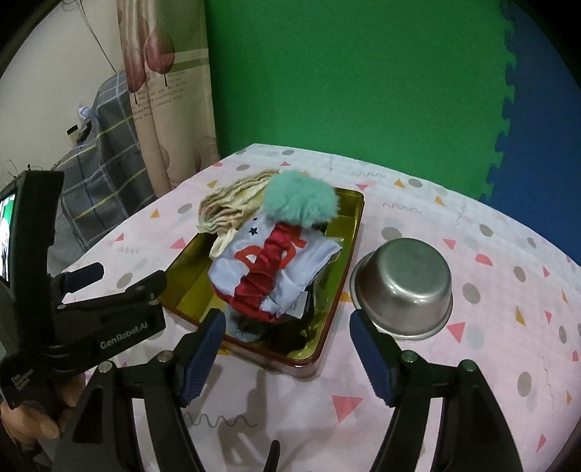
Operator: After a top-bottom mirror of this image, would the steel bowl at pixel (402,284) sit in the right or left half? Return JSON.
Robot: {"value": "right"}
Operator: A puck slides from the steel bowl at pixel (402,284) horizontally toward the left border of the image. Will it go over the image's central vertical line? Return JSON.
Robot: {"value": "yes"}
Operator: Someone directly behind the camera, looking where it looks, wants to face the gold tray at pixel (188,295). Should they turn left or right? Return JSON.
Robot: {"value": "left"}
